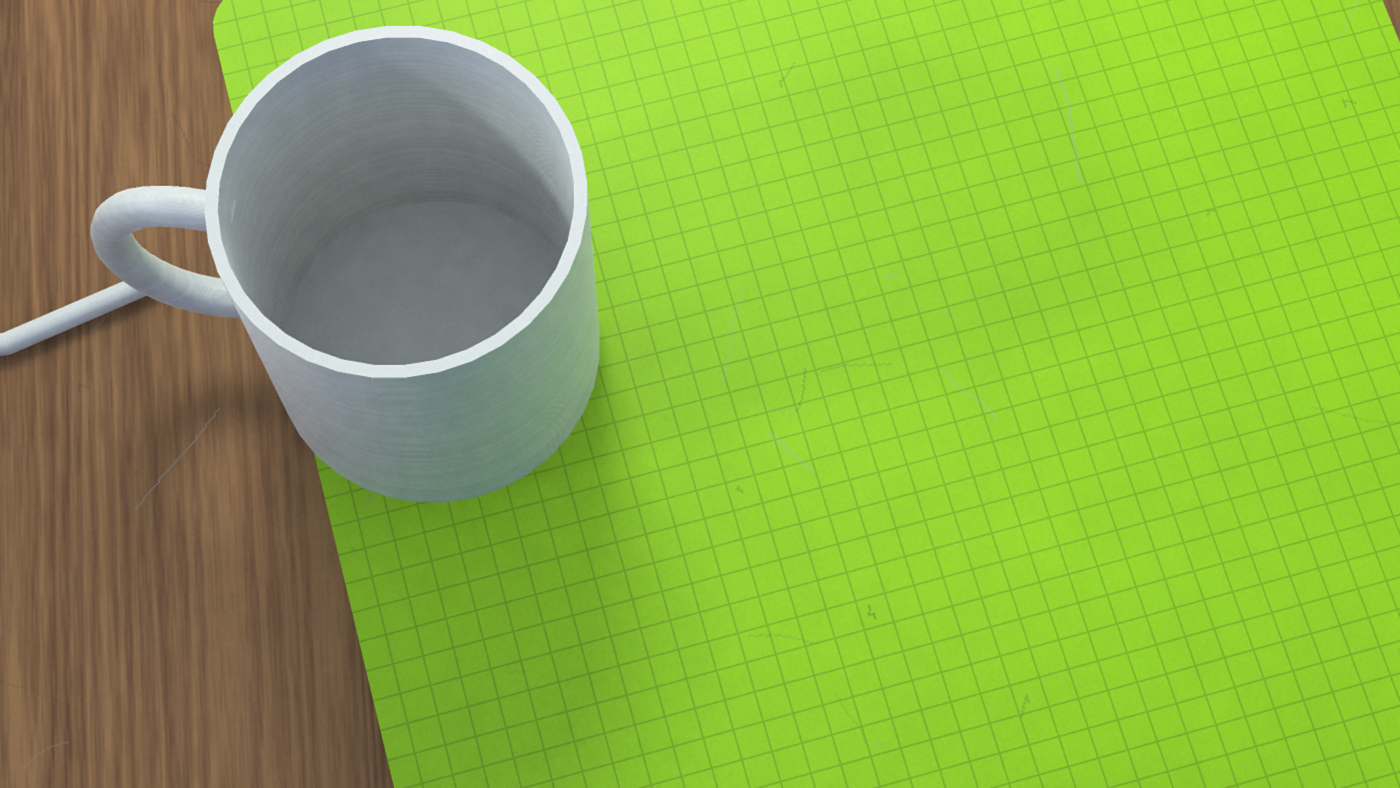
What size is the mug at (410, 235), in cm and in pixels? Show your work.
Actual span ≈ 9.8 cm
Edge pixels: (275, 386), (544, 86)
Span in pixels = sqrt((544 - 275)^2 + (386 - 86)^2) = 403 px
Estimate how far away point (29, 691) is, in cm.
61.9
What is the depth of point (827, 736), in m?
0.616
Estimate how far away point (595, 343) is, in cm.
62.8
